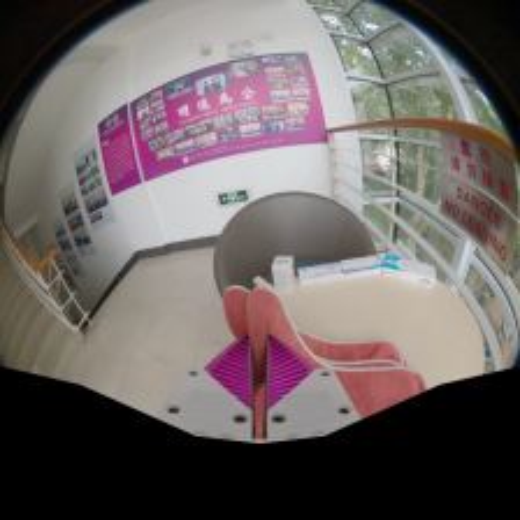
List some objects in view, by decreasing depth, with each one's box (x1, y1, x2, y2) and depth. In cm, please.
- green exit sign: [218, 190, 248, 204]; 225.0 cm
- purple wall poster: [98, 104, 142, 195]; 170.3 cm
- purple wall poster: [130, 53, 327, 181]; 163.2 cm
- metal railing: [327, 118, 520, 369]; 149.4 cm
- gray chair: [214, 193, 376, 295]; 107.6 cm
- white box: [297, 262, 344, 286]; 48.9 cm
- white box: [341, 255, 383, 279]; 47.0 cm
- white box: [272, 255, 295, 292]; 45.3 cm
- white box: [383, 255, 436, 286]; 42.9 cm

